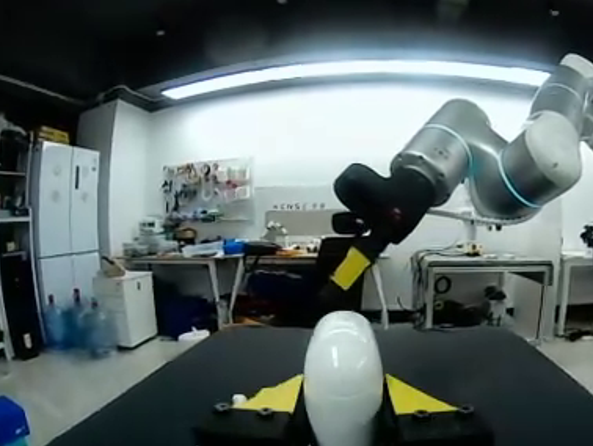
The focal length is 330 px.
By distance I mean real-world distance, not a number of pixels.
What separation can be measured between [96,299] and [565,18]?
5.299 m

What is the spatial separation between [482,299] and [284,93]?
116.04 inches

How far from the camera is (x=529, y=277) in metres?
2.196

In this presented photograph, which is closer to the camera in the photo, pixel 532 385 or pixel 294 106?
pixel 532 385

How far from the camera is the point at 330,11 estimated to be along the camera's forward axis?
2.827 metres

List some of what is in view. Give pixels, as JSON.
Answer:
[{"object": "case", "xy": [342, 376]}]

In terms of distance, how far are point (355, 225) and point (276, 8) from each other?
2.454 metres

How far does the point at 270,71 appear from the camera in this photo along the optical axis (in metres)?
2.891

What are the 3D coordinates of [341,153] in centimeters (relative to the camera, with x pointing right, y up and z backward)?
(42.7, 69.2, -320.3)

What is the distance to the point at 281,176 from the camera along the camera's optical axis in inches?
131.75

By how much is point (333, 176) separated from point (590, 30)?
3.432 meters

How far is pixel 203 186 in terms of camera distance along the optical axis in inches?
139.90

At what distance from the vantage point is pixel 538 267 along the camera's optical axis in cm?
188.2

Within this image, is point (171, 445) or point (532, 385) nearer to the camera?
point (171, 445)

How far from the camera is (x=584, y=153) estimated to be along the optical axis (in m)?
2.483

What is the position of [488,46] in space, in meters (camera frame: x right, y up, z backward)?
(1.742, 1.769, -2.464)

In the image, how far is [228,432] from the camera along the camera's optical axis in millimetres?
70

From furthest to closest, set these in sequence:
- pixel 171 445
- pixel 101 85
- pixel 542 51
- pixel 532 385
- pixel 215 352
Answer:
pixel 101 85, pixel 542 51, pixel 215 352, pixel 532 385, pixel 171 445
